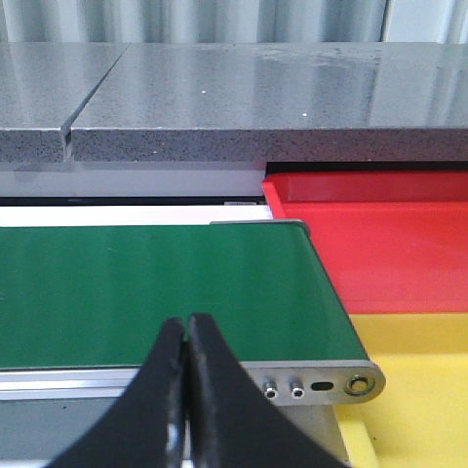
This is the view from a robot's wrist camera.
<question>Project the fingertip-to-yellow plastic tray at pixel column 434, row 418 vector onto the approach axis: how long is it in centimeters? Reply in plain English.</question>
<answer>About 14.3 cm, forward only.</answer>
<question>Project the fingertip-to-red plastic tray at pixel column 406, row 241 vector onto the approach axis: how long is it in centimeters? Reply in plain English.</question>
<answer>About 35.4 cm, forward only.</answer>
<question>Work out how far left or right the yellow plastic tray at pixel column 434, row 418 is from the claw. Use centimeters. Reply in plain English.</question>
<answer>I'd say 15.1 cm right.</answer>
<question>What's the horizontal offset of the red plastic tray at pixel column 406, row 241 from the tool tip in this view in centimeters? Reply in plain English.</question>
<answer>It comes to 21.7 cm right.</answer>
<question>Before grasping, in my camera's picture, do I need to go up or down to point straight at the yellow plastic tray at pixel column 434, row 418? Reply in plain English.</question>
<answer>In the picture, down.</answer>
